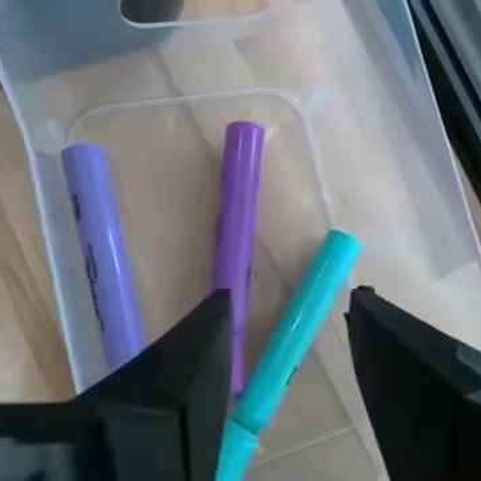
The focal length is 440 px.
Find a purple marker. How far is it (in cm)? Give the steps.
Pixel: (237, 229)
Endpoints: (213, 257), (252, 260)
Apparent size = √((252 − 213)² + (260 − 257)²) = 39 px
Physical size ≈ 1.8 cm
Distance = focal length × physical size / apparent size = 440 × 1.8 / 39 = 20.3 cm
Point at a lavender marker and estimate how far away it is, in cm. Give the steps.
Pixel: (99, 261)
Endpoints: (85, 260), (128, 251)
Apparent size = √((128 − 85)² + (260 − 251)²) = 44 px
Physical size ≈ 1.8 cm
Distance = focal length × physical size / apparent size = 440 × 1.8 / 44 = 18.0 cm
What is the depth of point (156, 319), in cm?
19.6
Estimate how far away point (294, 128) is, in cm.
23.3
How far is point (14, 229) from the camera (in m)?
0.19
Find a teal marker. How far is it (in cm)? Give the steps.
Pixel: (291, 332)
Endpoints: (266, 348), (297, 365)
Apparent size = √((297 − 266)² + (365 − 348)²) = 35 px
Physical size ≈ 1.6 cm
Distance = focal length × physical size / apparent size = 440 × 1.6 / 35 = 20.1 cm
